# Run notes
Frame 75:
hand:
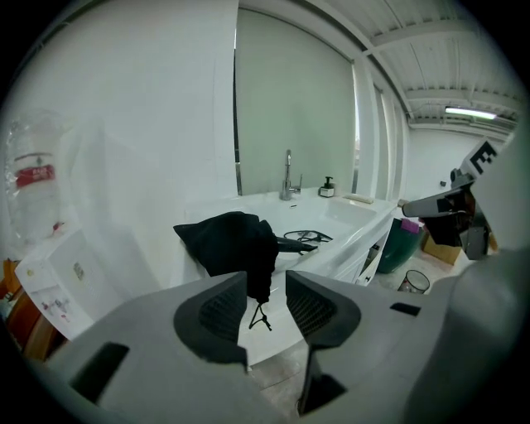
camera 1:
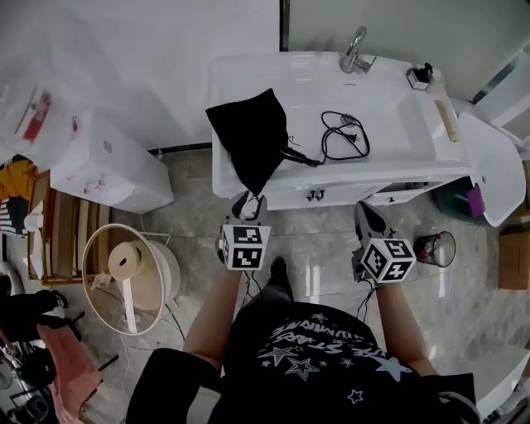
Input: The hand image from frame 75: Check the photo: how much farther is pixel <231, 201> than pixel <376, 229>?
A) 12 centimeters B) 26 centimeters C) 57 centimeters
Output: B) 26 centimeters
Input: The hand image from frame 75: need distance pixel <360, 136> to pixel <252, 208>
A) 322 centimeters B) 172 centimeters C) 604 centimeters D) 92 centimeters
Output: B) 172 centimeters
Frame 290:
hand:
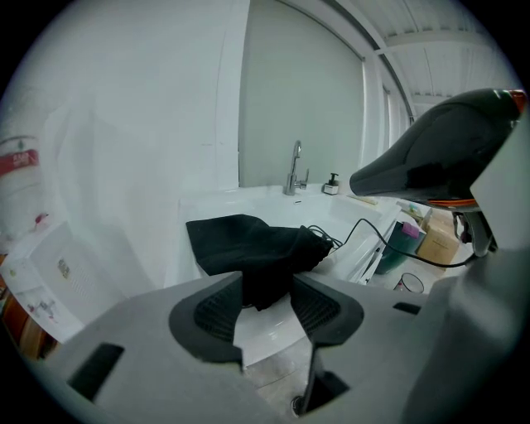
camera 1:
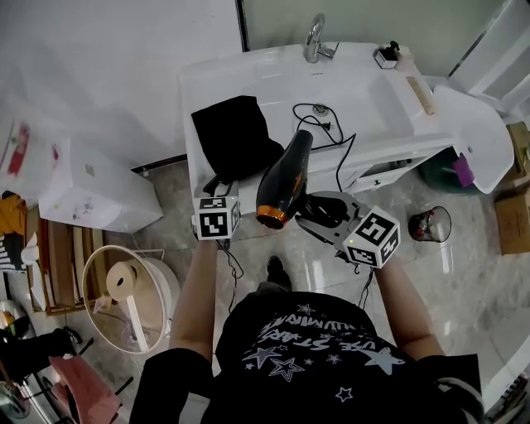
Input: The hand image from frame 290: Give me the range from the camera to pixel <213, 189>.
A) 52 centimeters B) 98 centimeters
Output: A) 52 centimeters
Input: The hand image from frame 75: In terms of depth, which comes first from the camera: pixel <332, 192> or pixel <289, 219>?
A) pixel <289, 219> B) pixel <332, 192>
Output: A) pixel <289, 219>
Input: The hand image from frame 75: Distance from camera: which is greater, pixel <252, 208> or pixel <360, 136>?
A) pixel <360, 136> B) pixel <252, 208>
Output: A) pixel <360, 136>
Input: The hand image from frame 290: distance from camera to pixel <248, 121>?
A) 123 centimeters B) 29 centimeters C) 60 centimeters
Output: C) 60 centimeters
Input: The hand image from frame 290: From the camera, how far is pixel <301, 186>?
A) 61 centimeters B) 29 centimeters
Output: A) 61 centimeters
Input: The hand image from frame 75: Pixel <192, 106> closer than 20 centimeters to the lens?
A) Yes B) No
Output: B) No
